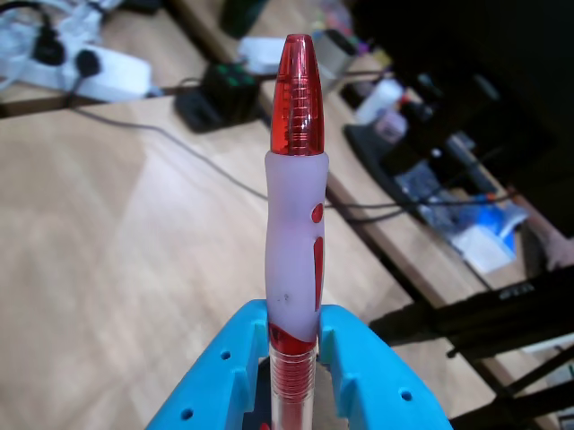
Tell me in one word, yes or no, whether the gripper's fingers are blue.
Yes
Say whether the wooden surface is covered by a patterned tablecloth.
No, it's bare wood.
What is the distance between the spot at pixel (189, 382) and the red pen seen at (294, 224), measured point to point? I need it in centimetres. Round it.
~6 centimetres
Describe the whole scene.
A blue two-fingered gripper holds a pen with a translucent red tip and a whitish grip upright in the foreground. Behind it is a light wooden surface with dark cables running across it and a white power strip at the upper left. The right side of the background is cluttered with blurry items and dark equipment.
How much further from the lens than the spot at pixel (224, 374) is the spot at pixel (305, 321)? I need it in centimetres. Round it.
~3 centimetres
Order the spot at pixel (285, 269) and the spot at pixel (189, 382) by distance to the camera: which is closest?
the spot at pixel (189, 382)
